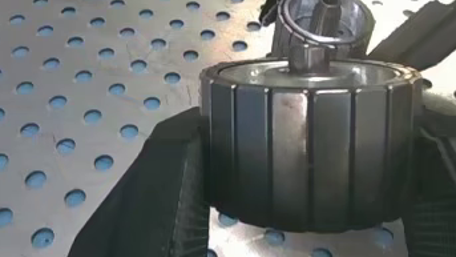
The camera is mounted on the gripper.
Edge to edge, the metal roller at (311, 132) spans 34 millimeters.
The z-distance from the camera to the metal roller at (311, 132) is 81 millimeters.
